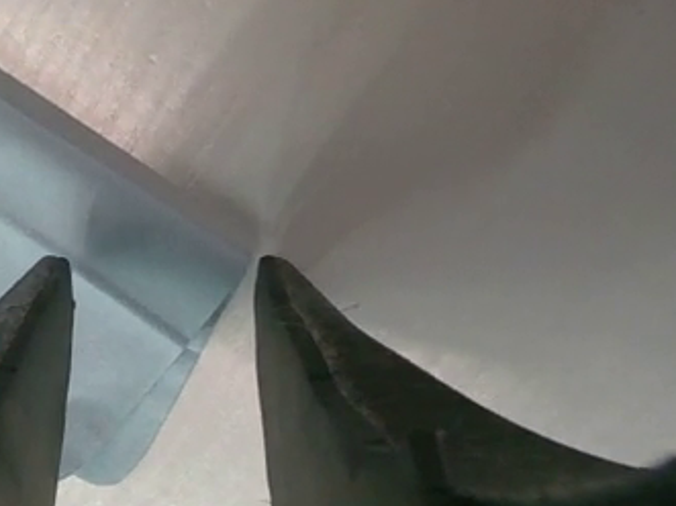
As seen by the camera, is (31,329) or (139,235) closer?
(31,329)

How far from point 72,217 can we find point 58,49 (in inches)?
1.20

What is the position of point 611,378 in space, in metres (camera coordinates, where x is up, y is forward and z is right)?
(-0.019, 0.150, 0.042)

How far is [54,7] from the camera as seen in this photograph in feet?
0.46

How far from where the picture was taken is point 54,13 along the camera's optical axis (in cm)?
13.9

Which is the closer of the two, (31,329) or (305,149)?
(31,329)

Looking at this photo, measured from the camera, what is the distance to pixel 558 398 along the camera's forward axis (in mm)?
153

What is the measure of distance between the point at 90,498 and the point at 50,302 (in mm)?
78

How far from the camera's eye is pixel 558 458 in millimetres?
76

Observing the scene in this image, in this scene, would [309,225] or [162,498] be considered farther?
[162,498]

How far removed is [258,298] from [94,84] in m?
0.04

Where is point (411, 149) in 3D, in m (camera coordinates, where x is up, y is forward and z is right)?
(0.016, 0.140, 0.011)

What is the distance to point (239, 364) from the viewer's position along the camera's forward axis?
6.31 inches

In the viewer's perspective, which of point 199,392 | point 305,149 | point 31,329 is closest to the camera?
point 31,329

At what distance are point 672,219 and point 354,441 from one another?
0.258 ft

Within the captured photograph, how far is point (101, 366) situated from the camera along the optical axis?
0.17 m

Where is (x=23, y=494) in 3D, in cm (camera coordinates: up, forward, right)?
(-2.7, 9.4, -3.5)

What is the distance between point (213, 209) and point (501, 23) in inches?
2.15

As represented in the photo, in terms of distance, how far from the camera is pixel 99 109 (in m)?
0.14

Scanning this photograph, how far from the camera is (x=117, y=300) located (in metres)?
0.16

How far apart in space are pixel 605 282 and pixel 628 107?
27mm

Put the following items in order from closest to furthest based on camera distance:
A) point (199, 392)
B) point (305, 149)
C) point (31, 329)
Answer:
point (31, 329) → point (305, 149) → point (199, 392)

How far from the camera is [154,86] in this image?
0.14 m
